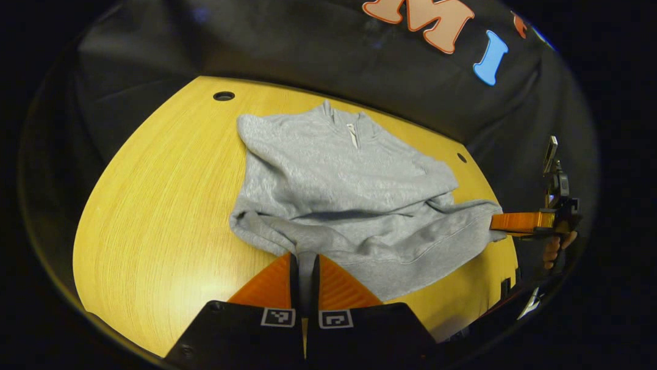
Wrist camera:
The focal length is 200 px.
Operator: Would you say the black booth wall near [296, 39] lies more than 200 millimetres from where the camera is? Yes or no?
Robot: Yes.
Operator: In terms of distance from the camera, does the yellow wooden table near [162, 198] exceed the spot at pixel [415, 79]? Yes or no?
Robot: No.
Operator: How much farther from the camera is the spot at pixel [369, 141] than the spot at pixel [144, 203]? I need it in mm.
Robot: 231 millimetres.
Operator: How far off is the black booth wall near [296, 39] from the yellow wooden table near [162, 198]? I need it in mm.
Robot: 445 millimetres.
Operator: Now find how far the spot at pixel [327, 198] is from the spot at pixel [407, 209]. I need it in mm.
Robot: 155 millimetres.
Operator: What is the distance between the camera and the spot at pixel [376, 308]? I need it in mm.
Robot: 69 millimetres.
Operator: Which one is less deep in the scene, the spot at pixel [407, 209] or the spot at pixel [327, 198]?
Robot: The spot at pixel [327, 198].
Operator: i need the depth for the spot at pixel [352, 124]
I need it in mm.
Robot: 443 millimetres.
